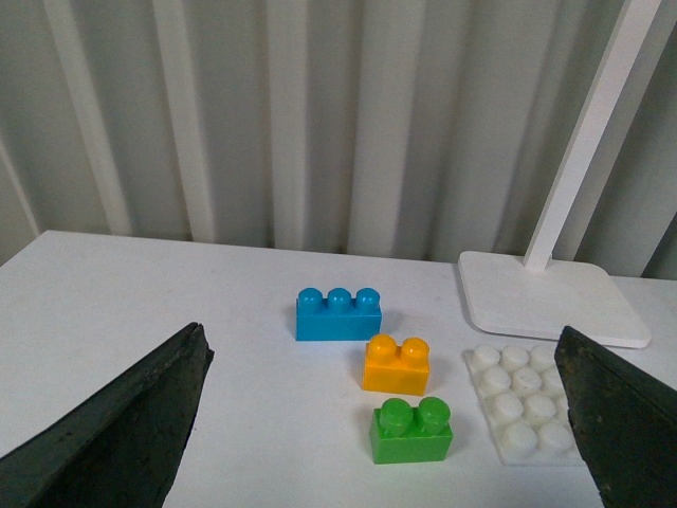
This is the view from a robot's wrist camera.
Q1. What's the sideways correction so the jaws line up with the yellow block near (397, 364)?
[1] left by 5.0 cm
[2] right by 5.0 cm
A1. 2

Q2. What forward distance along the gripper's axis separates the fingertips from the yellow block near (397, 364)?
[1] 23.4 cm
[2] 11.0 cm
A2. 1

Q3. To aim straight at the yellow block near (397, 364), how far up or down in the end effector's frame should the gripper travel?
[1] down by 23.4 cm
[2] up by 23.4 cm
A3. 1

